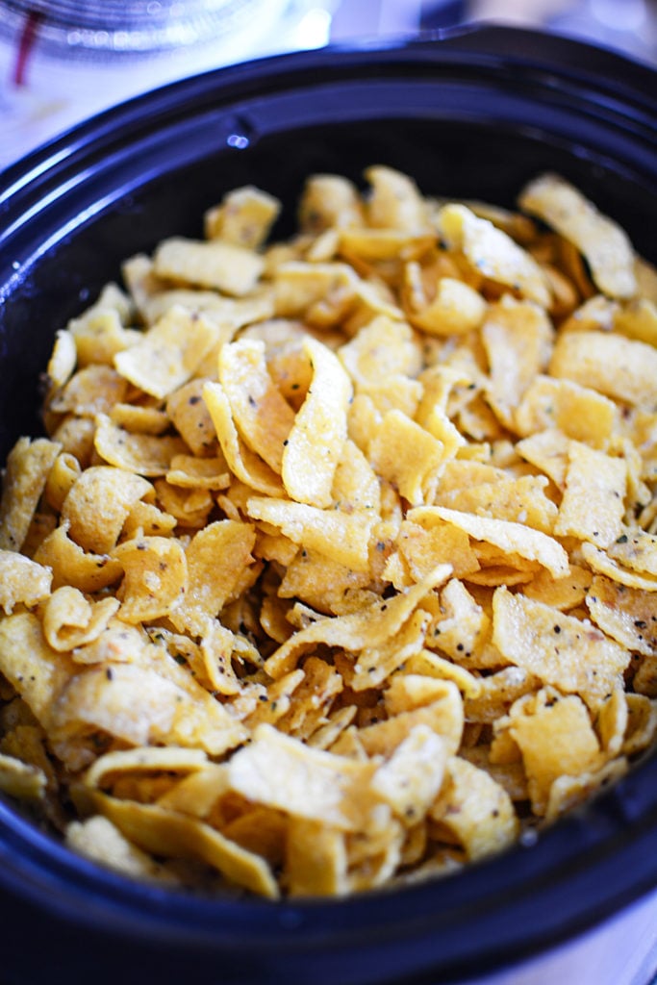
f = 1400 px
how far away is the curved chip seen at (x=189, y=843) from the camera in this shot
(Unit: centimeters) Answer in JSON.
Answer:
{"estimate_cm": 28.8}
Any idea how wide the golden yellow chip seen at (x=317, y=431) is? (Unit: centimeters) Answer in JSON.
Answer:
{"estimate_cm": 1.3}
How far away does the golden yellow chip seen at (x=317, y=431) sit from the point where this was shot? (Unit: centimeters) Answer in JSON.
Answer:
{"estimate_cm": 34.0}
